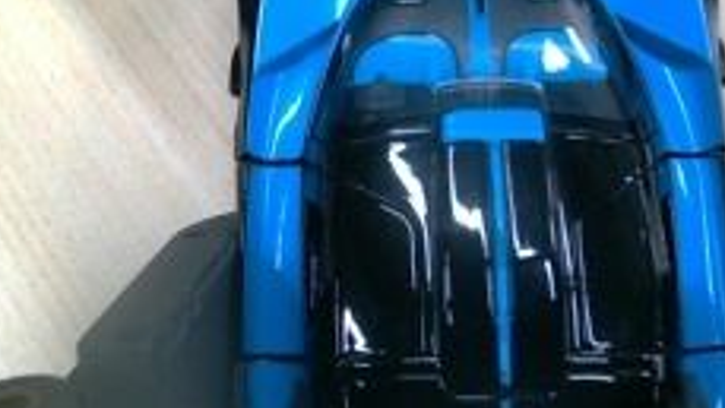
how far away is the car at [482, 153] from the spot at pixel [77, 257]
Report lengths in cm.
7.3
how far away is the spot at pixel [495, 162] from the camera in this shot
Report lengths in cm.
7.3
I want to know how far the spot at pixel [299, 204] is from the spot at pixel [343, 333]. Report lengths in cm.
1.5
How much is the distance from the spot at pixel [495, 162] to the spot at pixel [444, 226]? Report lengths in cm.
0.9
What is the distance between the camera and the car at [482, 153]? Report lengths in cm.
7.3
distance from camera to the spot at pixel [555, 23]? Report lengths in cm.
7.9
